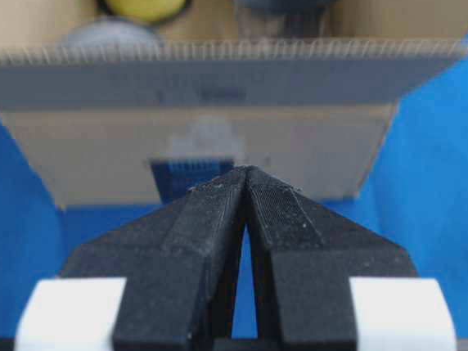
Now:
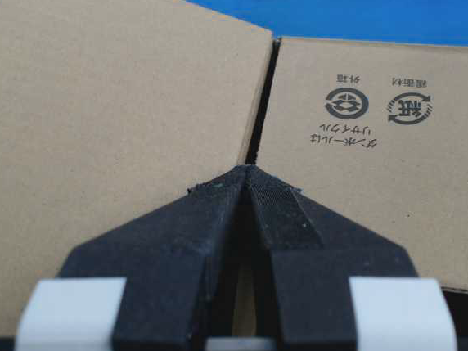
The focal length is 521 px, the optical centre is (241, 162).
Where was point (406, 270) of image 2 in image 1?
on the gripper
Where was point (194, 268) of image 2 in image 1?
on the gripper
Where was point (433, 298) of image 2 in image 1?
on the gripper
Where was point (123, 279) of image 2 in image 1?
on the gripper
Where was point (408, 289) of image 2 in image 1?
on the gripper
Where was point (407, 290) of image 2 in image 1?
on the gripper
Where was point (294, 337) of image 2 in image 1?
on the gripper
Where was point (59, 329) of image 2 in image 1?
moved
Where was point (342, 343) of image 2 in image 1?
on the gripper
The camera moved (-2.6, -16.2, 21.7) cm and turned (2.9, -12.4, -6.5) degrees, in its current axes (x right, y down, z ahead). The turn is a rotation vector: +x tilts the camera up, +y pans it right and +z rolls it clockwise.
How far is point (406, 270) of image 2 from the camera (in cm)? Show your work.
In image 1: it moves with the camera, so can't triangulate
Estimated depth ~ 7.3 cm
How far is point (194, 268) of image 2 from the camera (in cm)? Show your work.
In image 1: it moves with the camera, so can't triangulate
Estimated depth ~ 7.2 cm
